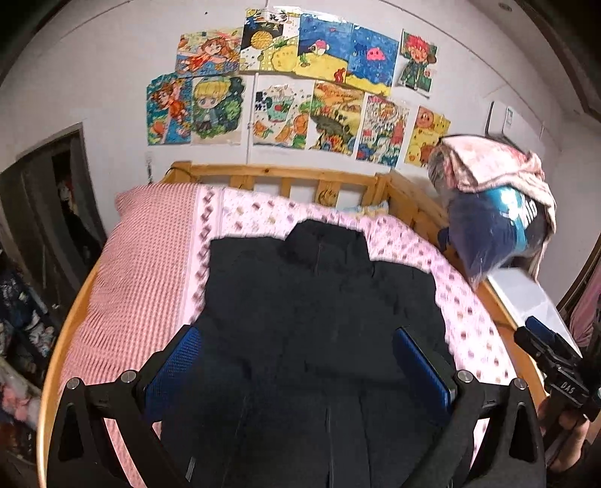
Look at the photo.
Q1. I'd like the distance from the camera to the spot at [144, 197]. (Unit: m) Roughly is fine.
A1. 0.47 metres

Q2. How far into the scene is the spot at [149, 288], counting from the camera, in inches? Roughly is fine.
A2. 15 inches

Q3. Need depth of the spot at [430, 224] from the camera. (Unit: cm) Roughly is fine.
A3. 84 centimetres

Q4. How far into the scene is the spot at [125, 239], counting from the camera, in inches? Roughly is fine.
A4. 16 inches

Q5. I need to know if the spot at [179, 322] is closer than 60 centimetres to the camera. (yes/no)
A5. yes

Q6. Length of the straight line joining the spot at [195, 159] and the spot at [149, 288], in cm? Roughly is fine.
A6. 89 centimetres

